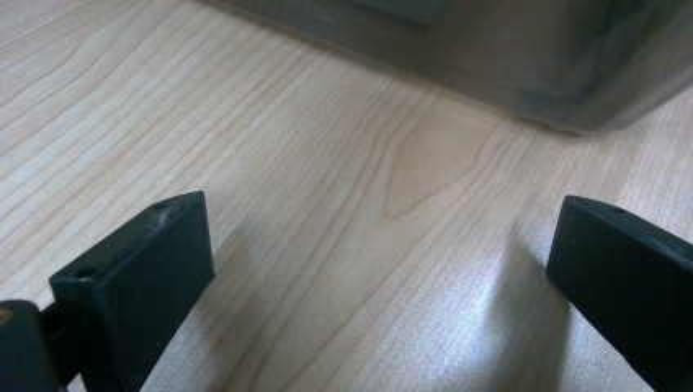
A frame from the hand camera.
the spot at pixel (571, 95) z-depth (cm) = 11.2
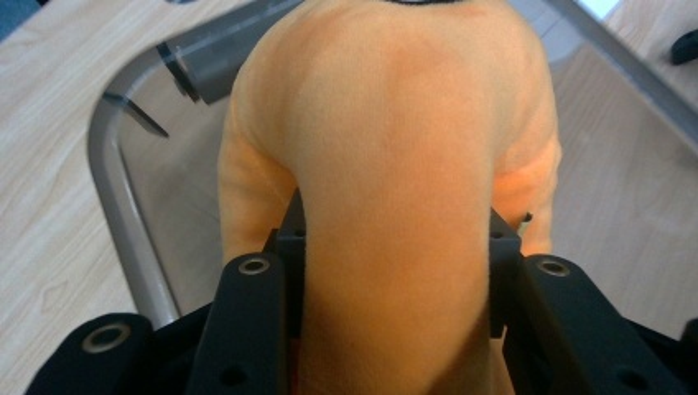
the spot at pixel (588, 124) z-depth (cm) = 24.6
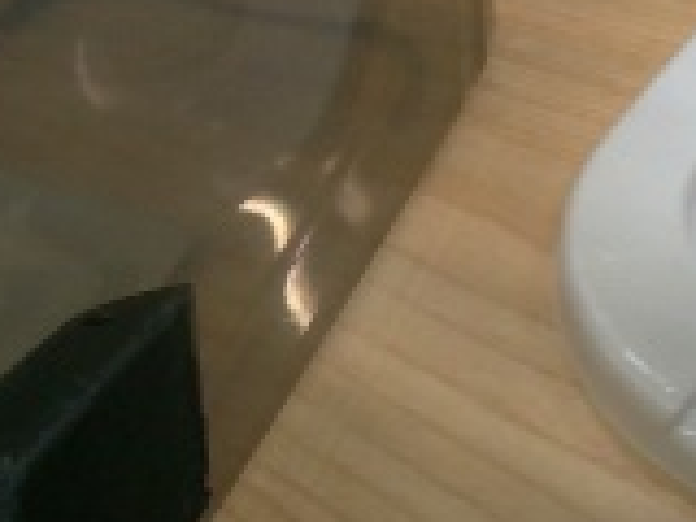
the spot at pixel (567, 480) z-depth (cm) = 13.0
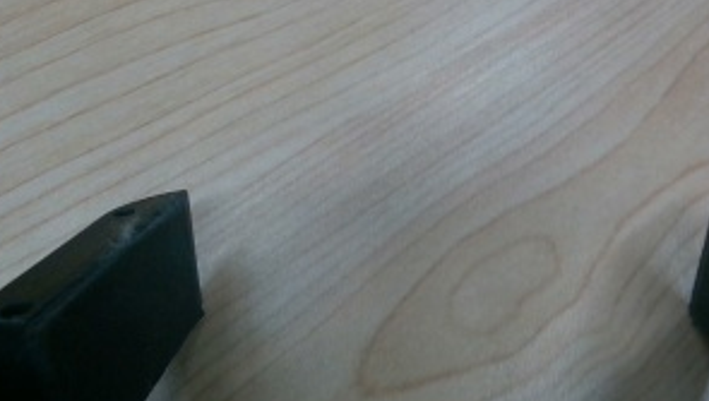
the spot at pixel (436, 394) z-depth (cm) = 9.1
